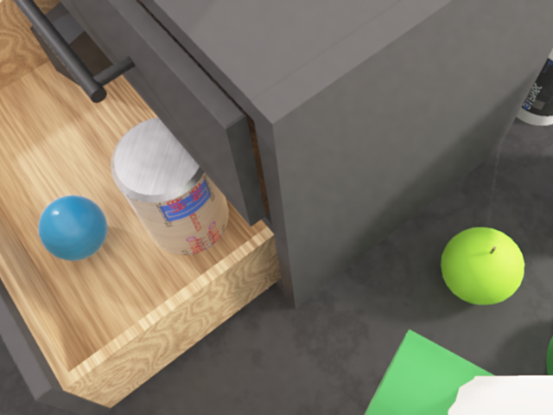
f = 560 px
Can you tell me which is farther away, the ball near (73, 227) or point (463, 377)? Return JSON. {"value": "ball near (73, 227)"}
Calculate the distance from the ball near (73, 227) to the can near (168, 189). Report lengths in inches. Return JSON. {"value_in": 4.3}
Along the viewing direction, how far away is the can near (168, 189)? Report lengths in inches. Return JSON. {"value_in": 15.7}
From where this photo was taken, how far away is point (3, 80)? Report lengths in inches. Return JSON. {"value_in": 23.1}
Between point (3, 80) and point (463, 377), what's the distance? Report lengths in inches. Return JSON. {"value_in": 21.1}
